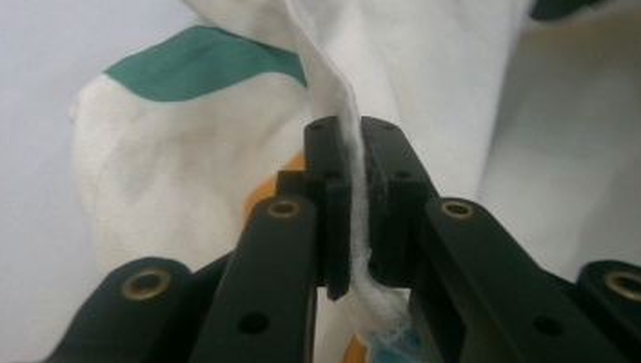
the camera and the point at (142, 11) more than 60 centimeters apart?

no

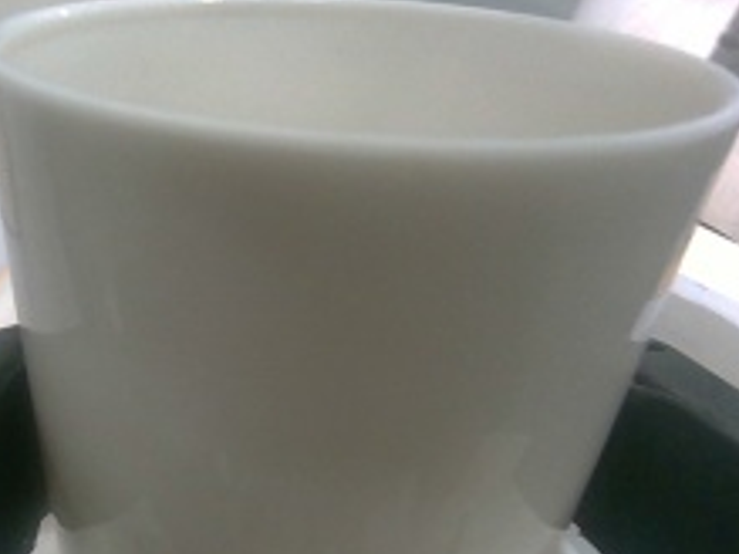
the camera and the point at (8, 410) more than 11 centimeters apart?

no

